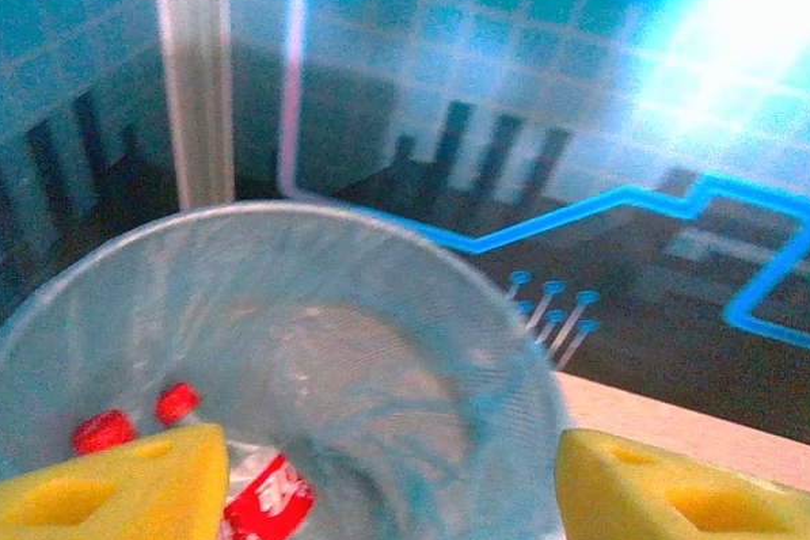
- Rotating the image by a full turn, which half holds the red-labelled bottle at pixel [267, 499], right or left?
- left
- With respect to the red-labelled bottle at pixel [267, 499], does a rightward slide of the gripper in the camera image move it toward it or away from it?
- away from it
